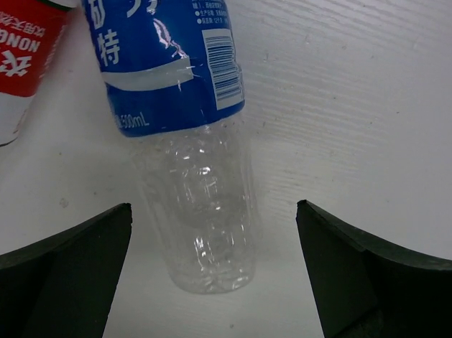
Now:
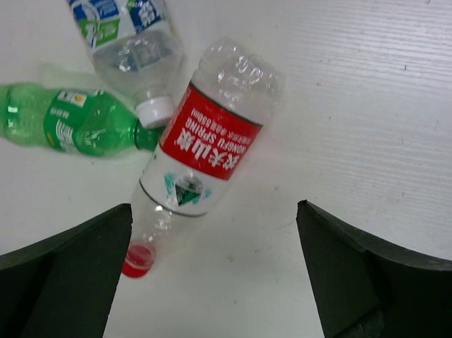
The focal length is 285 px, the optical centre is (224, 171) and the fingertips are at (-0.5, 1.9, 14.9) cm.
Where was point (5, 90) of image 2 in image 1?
out of view
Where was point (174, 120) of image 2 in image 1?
out of view
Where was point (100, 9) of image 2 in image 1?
out of view
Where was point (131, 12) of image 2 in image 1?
out of view
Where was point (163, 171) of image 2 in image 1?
out of view
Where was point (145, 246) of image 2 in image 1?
out of view
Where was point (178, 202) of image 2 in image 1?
out of view
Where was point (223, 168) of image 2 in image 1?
[0, 73]
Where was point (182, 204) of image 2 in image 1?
out of view
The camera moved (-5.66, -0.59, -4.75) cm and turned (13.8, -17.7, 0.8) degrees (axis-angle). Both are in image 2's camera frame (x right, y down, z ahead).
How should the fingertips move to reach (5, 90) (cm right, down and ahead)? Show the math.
Same point in image 1: out of view, so can't triangulate
Depth by eye ≈ 25.2 cm
Right of the camera ≈ -19.6 cm
Down from the camera ≈ -7.3 cm
Offset = (right, down, depth) - fingertips = (-19.6, -7.3, 25.2) - (-0.5, 1.9, 14.9) = (-19.1, -9.2, 10.3) cm
If I closed now, would that point be between the fingertips? no
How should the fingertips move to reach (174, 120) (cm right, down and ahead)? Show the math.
Same point in image 1: out of view, so can't triangulate
Depth by eye ≈ 20.3 cm
Right of the camera = (x - centre x) * depth / focal length = (174 - 224) * 20.3 / 285 = -3.6 cm
Down from the camera = (y - centre y) * depth / focal length = (120 - 171) * 20.3 / 285 = -3.6 cm
Offset = (right, down, depth) - fingertips = (-3.6, -3.6, 20.3) - (-0.5, 1.9, 14.9) = (-3.1, -5.5, 5.4) cm
If I closed now, would that point be between the fingertips? no
